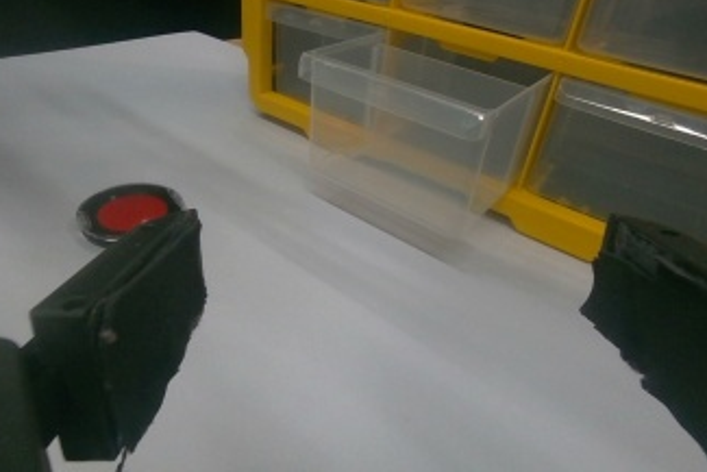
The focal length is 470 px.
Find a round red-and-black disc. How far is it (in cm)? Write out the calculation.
Location: (131, 205)
Edges: (81, 230), (167, 188)
Span in pixels = √((167 - 81)² + (230 - 188)²) = 96 px
True span ≈ 5.8 cm
Distance from the camera = focal length · true span / span in pixels = 470 · 5.8 / 96 = 28.4 cm
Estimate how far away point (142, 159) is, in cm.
36.1
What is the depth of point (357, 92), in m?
0.257
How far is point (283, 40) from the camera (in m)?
0.405
